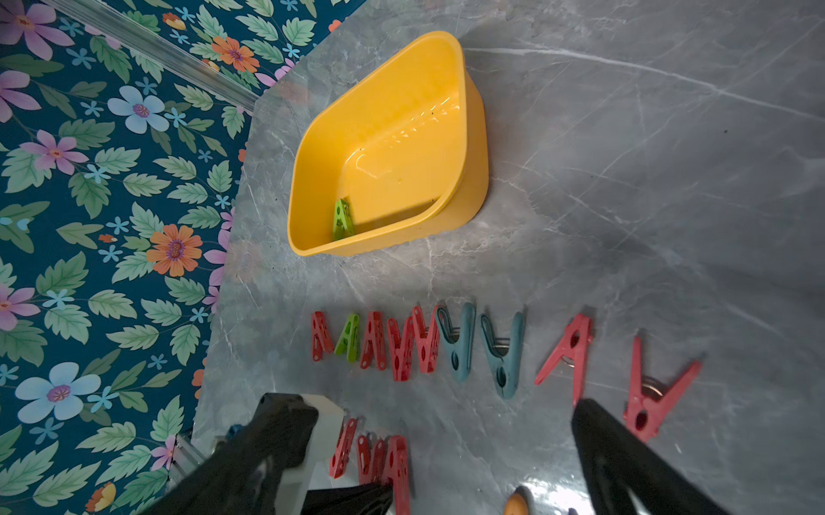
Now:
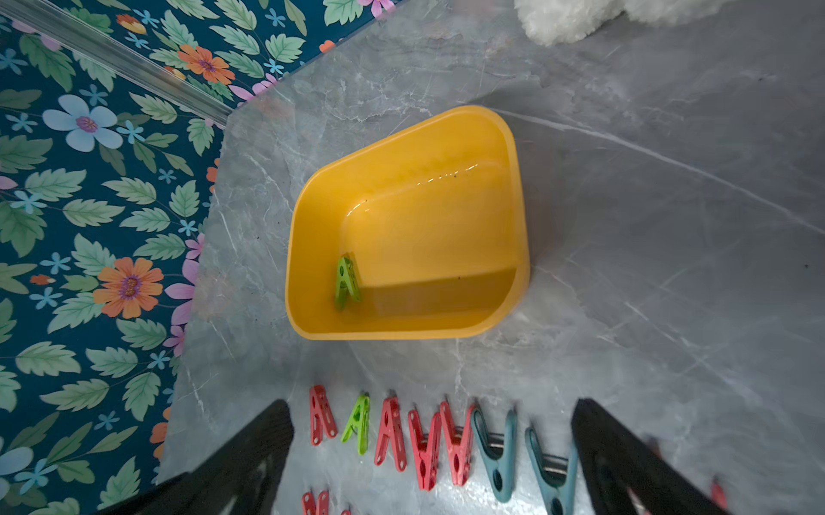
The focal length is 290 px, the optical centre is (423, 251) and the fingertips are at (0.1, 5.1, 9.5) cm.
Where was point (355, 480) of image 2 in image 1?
[346, 388]
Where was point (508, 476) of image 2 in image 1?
[464, 358]
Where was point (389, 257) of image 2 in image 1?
[377, 194]
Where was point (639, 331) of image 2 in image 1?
[580, 217]
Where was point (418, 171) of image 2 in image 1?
[400, 112]
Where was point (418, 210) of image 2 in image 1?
[401, 148]
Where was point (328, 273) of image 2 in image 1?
[326, 213]
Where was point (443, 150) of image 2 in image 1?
[417, 85]
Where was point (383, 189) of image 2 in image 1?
[373, 135]
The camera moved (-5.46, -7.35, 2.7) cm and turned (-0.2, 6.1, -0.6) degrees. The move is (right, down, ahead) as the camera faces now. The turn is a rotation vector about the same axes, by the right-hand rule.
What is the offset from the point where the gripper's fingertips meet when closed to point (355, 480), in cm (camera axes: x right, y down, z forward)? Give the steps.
Match in image 1: (346, 388)
Lens distortion: small
Corrected for the turn = (346, 388) rotated by (0.2, -6.1, 0.6) degrees = (311, 391)
Disparity in y = 391 − 480 = -89 px
Pixels from centre = 391 − 251 = 140 px
Depth = (focal length × move down − pixels from centre × move ahead) / disparity = (290 × (-7.35) − 140 × 2.7) / (-89) = (-2131.5 − 378) / (-89) = -2509.5 / (-89) = 28.2 cm
Right of the camera ≈ -6.7 cm
Down from the camera ≈ 21.0 cm
Offset = (right, down, depth) − fingertips = (-6.7, 21.0, 28.2) − (0.1, 5.1, 9.5) = (-6.8, 15.9, 18.7) cm
Between the fingers? no
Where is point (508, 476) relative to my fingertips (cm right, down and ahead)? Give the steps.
Match in image 1: (464, 358)
Lens distortion: small
Corrected for the turn = (464, 358) rotated by (0.2, -6.1, 0.6) degrees = (432, 356)
Disparity in y = 356 − 476 = -120 px
Pixels from centre = 356 − 251 = 105 px
Depth = (focal length × move down − pixels from centre × move ahead) / disparity = (290 × (-7.35) − 105 × 2.7) / (-120) = (-2131.5 − 283.5) / (-120) = -2415 / (-120) = 20.1 cm
Right of the camera ≈ 5.9 cm
Down from the camera ≈ 14.7 cm
Offset = (right, down, depth) − fingertips = (5.9, 14.7, 20.1) − (0.1, 5.1, 9.5) = (5.8, 9.6, 10.6) cm
Between the fingers? no
